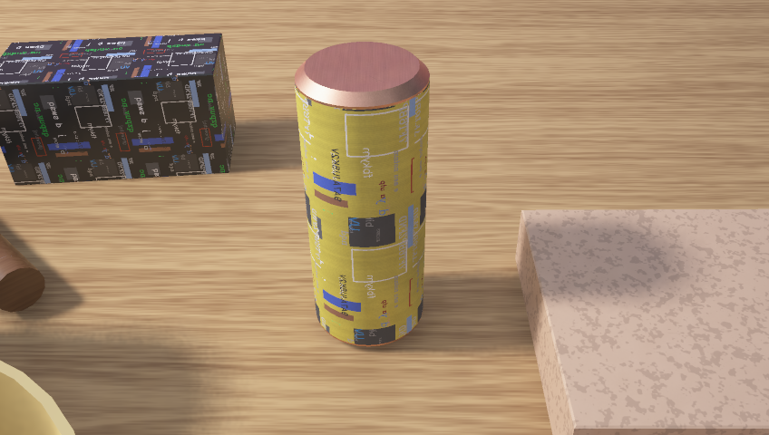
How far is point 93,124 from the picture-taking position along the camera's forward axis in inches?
17.09

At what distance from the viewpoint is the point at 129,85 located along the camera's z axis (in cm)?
42.1

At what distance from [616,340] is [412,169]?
4.35 inches

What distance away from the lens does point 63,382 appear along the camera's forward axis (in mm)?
328

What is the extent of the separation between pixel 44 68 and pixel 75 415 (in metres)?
0.221

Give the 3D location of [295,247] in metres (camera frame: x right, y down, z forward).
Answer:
(-0.050, 0.017, 0.403)

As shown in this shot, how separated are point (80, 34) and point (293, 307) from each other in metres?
0.416

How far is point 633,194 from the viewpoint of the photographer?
441 millimetres

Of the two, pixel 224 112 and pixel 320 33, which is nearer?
pixel 224 112

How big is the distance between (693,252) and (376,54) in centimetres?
17.9

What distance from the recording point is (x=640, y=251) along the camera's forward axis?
345 millimetres

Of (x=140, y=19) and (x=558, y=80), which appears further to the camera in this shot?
(x=140, y=19)

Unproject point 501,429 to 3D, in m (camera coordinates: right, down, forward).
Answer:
(0.050, 0.090, 0.305)

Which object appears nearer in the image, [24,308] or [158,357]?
[158,357]

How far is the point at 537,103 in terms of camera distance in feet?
1.752

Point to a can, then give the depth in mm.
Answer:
(365, 187), 284 mm

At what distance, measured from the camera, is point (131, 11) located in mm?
689

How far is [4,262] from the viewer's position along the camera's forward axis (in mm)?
356
